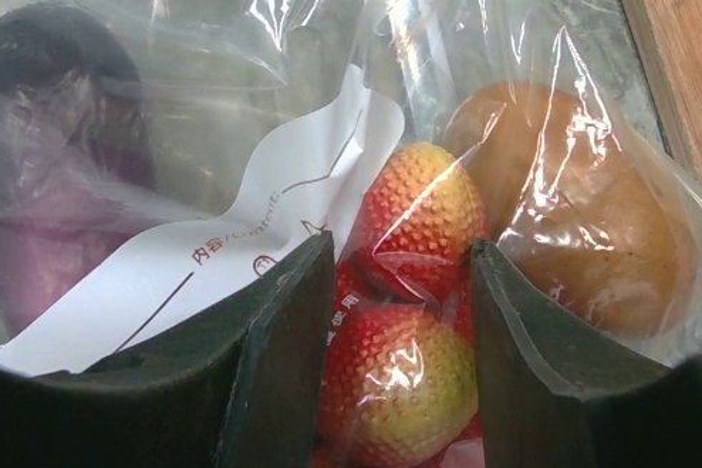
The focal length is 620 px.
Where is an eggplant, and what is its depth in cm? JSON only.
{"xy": [53, 125], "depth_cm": 19.6}
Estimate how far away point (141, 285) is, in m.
0.131
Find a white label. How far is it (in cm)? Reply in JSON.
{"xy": [186, 263], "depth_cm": 13.7}
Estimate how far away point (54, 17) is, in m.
0.197
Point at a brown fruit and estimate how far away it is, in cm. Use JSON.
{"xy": [589, 228], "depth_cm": 17.8}
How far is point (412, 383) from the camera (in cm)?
13.2
